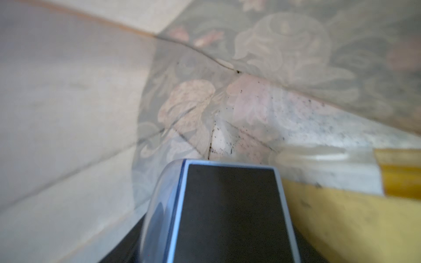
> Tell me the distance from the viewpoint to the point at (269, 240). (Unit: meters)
0.058 m
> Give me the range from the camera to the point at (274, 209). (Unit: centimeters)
6.5 cm
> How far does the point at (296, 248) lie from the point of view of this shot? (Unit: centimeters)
5.8 cm
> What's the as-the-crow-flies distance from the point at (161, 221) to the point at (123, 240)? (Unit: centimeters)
1.7 cm
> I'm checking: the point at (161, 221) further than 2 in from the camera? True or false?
True
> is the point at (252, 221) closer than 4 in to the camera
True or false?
True
